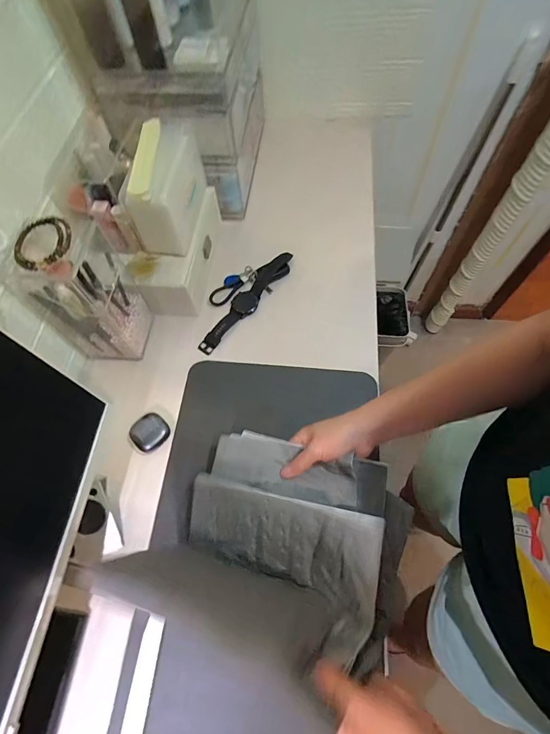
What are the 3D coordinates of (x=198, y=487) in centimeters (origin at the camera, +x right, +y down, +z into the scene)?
(-9.6, 15.3, 44.7)

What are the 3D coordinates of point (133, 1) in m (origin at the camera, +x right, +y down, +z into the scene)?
(-0.175, -0.449, 0.435)

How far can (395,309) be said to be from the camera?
112.8 centimetres

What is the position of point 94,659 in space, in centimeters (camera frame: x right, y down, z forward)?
(-22.8, 36.9, 44.9)

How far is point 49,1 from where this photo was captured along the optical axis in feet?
1.44

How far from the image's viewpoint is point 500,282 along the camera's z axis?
4.216 ft

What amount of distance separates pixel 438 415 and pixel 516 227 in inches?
35.12

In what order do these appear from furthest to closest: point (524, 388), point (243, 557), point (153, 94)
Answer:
point (153, 94)
point (243, 557)
point (524, 388)

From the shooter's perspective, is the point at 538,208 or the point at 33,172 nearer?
the point at 33,172

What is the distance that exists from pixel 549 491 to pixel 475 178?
0.95 m

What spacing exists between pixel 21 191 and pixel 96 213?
0.09 metres

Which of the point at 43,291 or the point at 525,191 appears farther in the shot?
the point at 525,191

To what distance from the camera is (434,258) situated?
1144 mm

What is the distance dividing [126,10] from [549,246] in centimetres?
127.7

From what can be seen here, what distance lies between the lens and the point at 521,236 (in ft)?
3.43

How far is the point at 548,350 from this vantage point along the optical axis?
0.35 m

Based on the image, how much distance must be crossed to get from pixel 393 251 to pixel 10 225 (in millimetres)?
988

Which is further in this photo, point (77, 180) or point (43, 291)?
point (77, 180)

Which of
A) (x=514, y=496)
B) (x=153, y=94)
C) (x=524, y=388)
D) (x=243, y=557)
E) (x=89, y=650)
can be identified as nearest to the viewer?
(x=514, y=496)

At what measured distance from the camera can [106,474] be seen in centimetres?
50.8

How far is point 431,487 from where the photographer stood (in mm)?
539

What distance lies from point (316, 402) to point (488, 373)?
0.27 meters

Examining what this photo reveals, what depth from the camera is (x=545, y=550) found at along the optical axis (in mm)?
232
